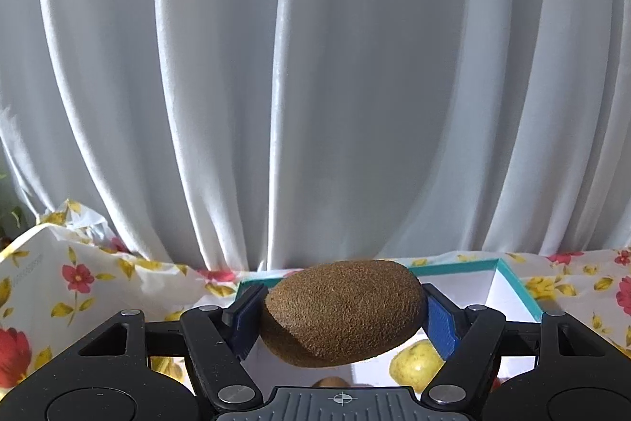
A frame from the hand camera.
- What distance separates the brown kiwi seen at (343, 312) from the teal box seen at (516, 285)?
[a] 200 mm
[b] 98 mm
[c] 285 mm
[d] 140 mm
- c
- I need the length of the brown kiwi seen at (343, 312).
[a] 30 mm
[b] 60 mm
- b
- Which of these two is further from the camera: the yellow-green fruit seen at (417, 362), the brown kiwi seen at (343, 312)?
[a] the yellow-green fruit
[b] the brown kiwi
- a
